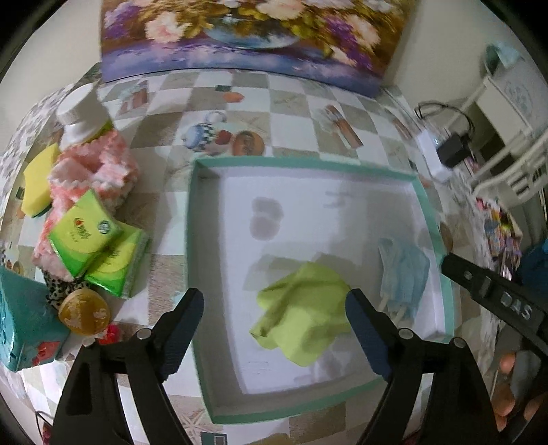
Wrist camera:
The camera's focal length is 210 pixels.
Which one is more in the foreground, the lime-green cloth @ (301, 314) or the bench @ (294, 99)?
lime-green cloth
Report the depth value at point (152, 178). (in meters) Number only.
0.197
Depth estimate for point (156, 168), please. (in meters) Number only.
0.202
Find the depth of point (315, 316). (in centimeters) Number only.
15.7
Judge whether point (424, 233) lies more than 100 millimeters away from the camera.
yep
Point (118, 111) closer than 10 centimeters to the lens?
nope
